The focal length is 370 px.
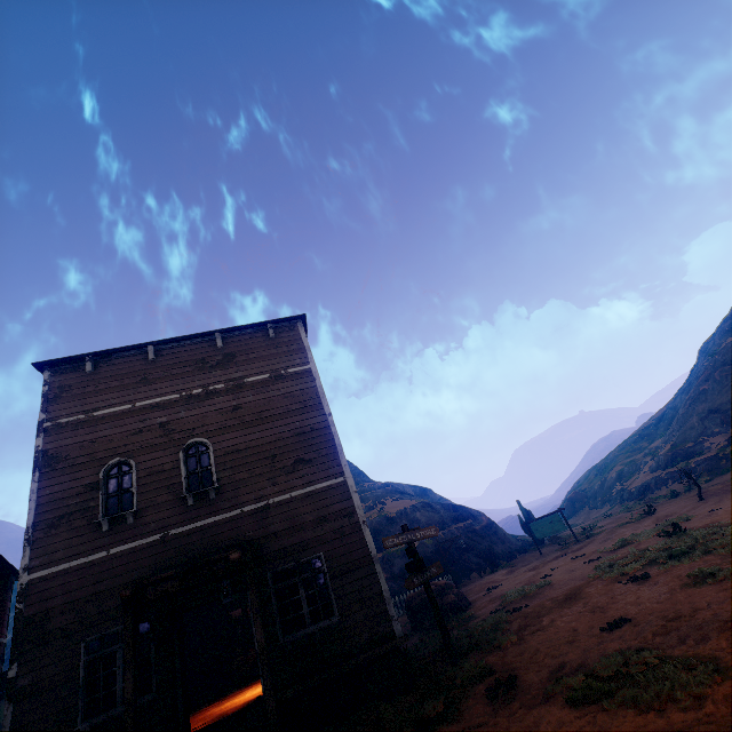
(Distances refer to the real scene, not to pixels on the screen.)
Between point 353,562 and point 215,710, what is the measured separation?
504cm

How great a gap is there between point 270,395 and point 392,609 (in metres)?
6.87

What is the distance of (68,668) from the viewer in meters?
7.74

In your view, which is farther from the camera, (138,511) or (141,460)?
(141,460)

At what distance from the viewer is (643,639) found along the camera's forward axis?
632 centimetres

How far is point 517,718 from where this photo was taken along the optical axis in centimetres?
532

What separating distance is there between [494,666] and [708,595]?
444 centimetres

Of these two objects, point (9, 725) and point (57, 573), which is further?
point (57, 573)

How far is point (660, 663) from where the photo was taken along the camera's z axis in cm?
535

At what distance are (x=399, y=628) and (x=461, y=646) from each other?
2.04 m

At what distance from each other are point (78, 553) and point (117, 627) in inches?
80.6

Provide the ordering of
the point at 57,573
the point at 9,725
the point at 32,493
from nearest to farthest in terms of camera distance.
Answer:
the point at 9,725, the point at 57,573, the point at 32,493

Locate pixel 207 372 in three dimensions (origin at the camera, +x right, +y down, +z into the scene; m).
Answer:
(-5.18, 0.21, 11.98)

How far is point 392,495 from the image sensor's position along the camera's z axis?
137 ft

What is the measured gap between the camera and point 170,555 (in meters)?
9.08

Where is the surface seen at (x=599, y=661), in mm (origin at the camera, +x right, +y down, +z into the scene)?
(3994, 5049, 6250)

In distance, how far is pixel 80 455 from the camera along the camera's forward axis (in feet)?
33.2

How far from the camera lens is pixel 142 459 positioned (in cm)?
1025

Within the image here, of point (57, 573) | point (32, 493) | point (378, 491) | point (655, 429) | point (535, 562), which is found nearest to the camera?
point (57, 573)

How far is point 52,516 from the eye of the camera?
9.23 metres

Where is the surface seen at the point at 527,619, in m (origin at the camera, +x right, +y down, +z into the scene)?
(4.45, 6.97, 10.06)

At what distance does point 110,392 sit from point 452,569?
23.5m

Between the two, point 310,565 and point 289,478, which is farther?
point 289,478
